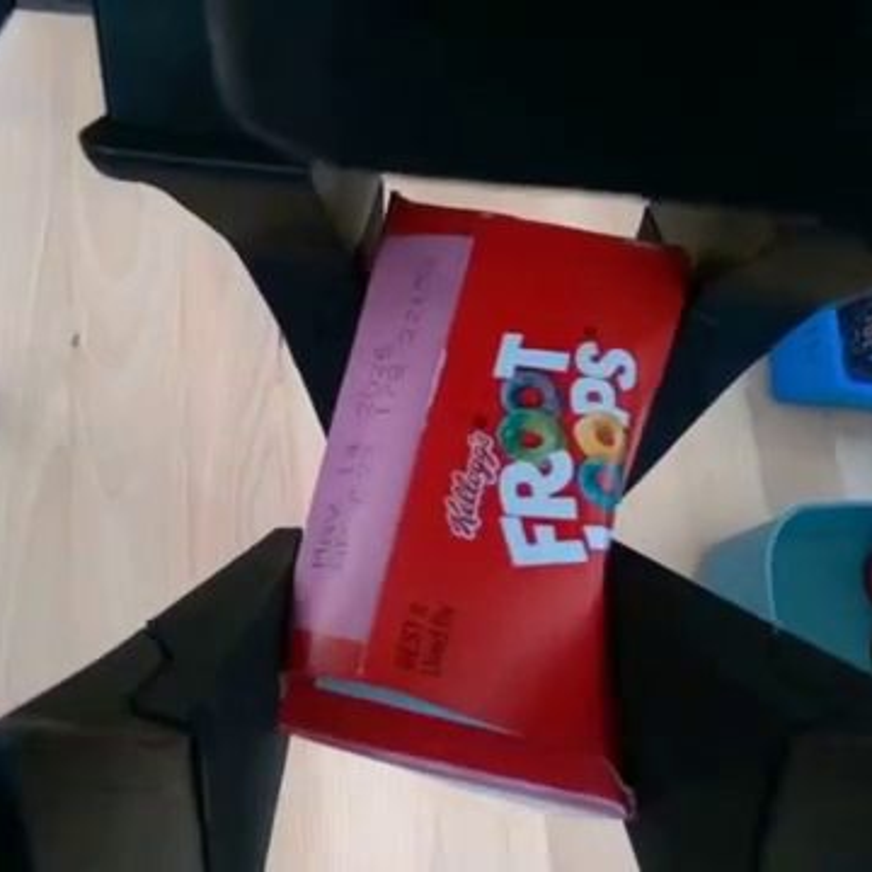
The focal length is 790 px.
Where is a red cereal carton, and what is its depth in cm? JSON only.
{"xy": [519, 318], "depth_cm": 9.8}
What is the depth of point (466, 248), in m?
0.10
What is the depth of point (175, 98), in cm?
8.7
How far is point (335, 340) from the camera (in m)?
0.12
